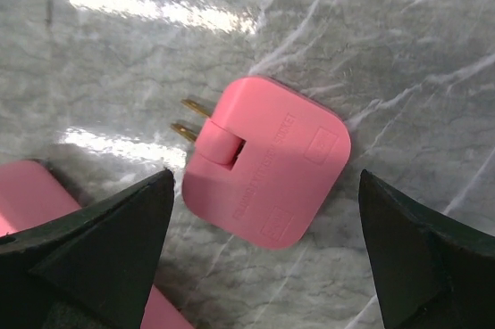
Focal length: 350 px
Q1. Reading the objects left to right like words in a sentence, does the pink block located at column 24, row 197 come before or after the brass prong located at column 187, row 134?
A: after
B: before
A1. B

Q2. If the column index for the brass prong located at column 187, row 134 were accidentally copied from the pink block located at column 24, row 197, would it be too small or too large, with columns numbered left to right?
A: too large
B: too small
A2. B

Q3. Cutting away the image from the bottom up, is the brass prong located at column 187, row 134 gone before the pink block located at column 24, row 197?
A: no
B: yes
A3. A

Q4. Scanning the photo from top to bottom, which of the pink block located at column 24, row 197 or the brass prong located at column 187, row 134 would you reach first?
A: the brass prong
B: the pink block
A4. A

